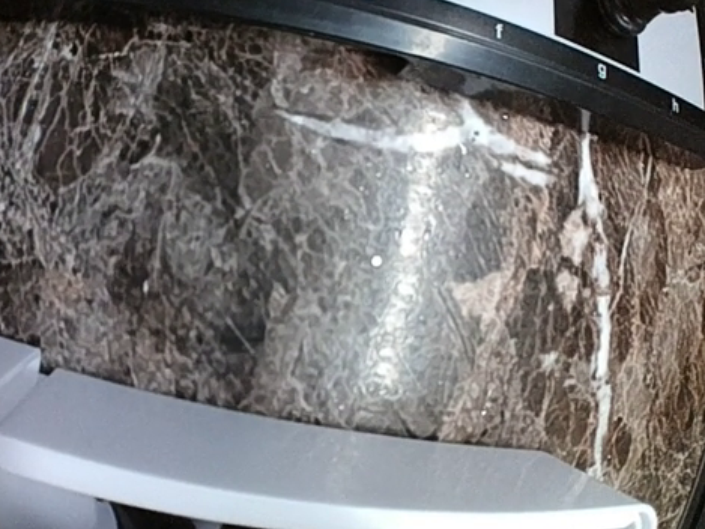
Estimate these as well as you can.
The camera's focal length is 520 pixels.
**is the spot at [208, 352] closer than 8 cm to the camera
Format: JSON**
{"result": false}

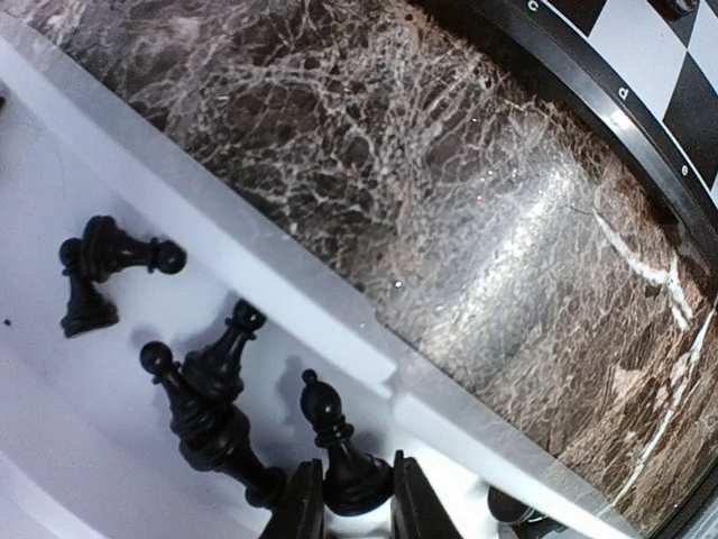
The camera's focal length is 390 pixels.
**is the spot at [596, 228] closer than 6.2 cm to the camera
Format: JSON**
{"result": false}

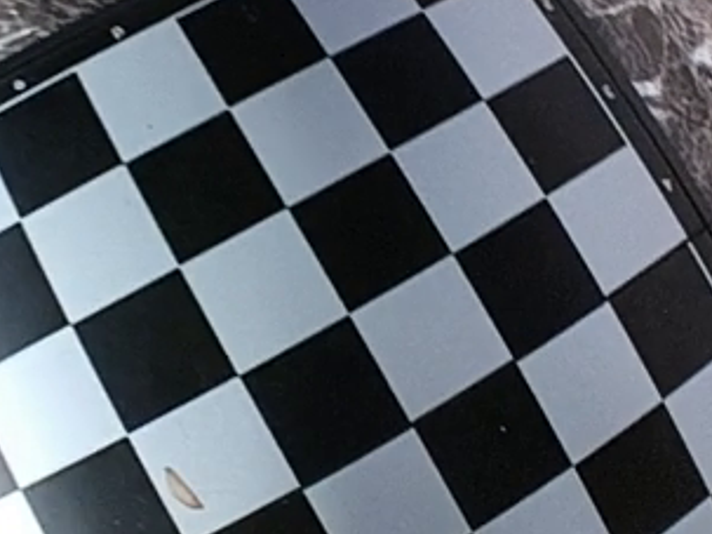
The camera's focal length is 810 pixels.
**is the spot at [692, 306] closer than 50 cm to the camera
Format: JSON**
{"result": true}

